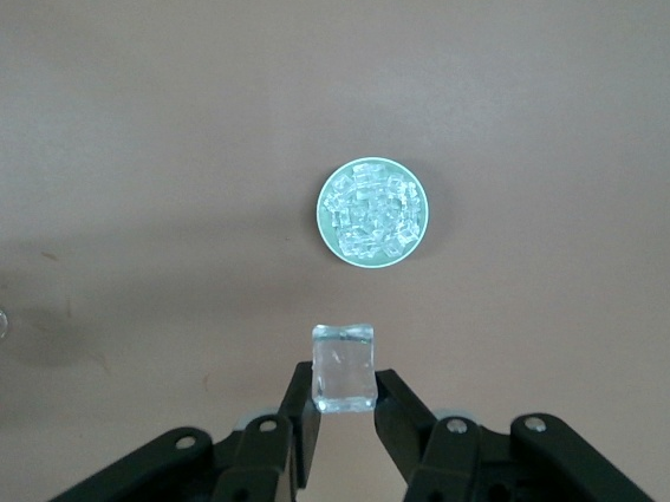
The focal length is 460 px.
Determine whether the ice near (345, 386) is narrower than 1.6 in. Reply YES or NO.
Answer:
YES
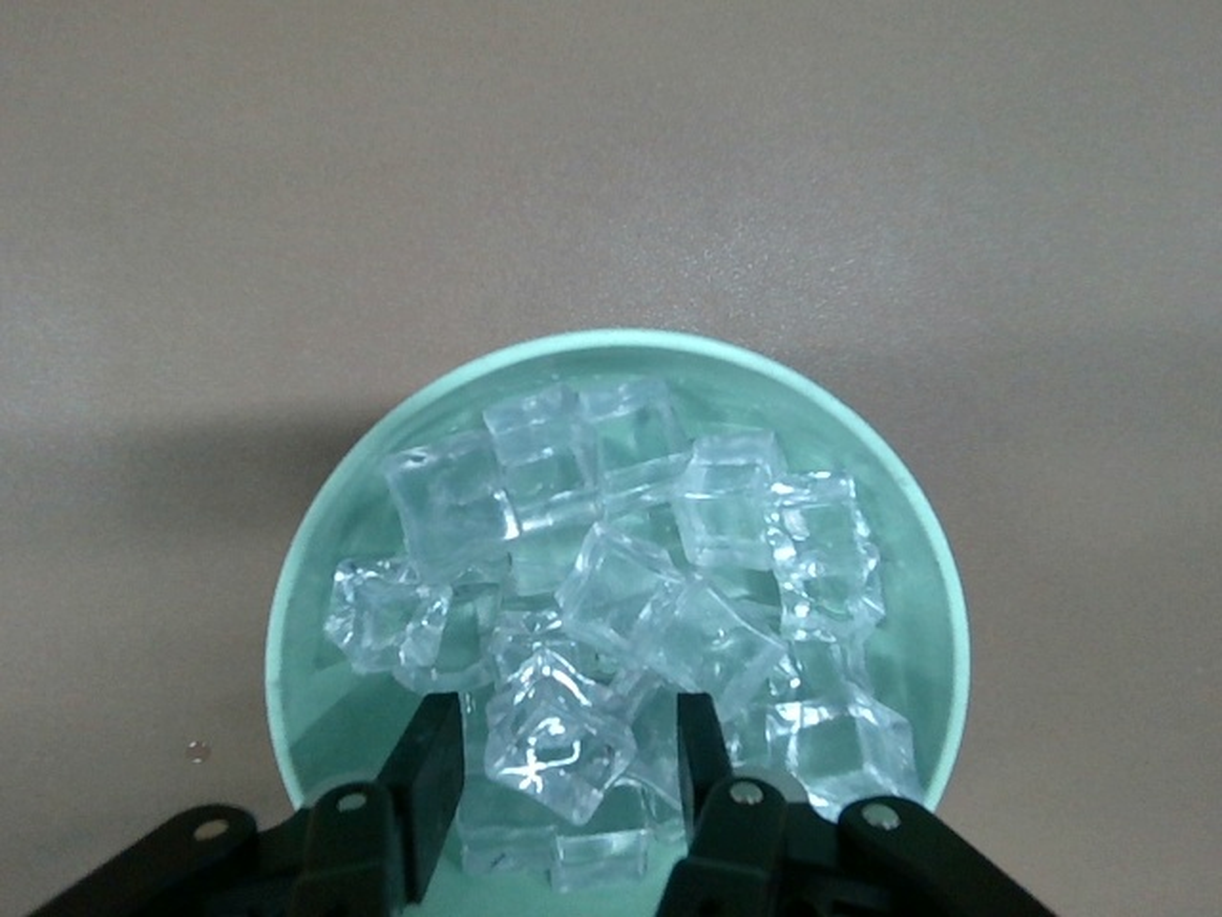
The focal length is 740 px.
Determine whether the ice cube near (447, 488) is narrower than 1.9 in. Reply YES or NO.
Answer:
YES
